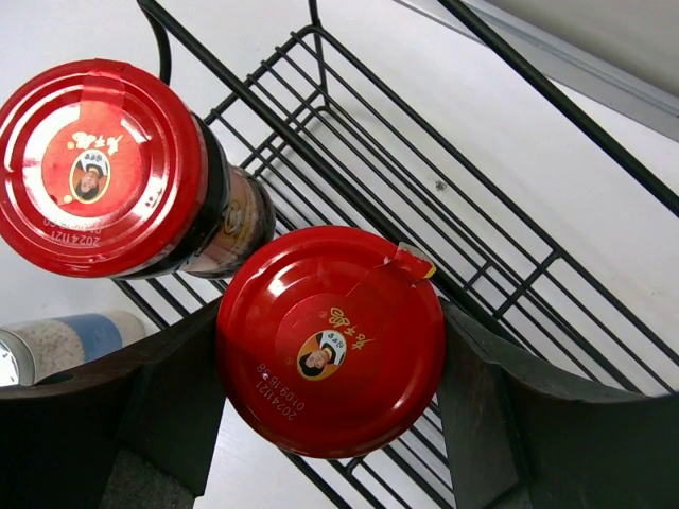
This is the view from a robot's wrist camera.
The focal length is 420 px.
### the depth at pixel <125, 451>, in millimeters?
77 millimeters.

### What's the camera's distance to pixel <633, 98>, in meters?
0.407 meters.

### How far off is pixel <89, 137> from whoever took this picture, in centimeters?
12.2 centimeters.

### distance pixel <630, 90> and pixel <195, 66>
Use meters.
0.432 meters.

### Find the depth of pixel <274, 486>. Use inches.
14.9 inches.

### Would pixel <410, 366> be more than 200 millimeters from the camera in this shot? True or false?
False.

